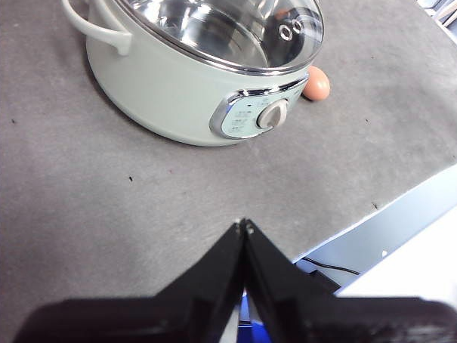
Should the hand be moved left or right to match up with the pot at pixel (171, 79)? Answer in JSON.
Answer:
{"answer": "left"}
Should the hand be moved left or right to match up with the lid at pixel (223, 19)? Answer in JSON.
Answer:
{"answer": "left"}
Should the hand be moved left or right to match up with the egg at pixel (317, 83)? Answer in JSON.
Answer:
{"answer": "right"}
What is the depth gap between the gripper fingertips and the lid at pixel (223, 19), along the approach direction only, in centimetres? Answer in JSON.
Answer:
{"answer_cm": 38.7}
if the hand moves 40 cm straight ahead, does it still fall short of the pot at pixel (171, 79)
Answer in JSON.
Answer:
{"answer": false}
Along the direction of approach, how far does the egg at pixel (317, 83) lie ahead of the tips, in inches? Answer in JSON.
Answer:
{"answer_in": 16.3}
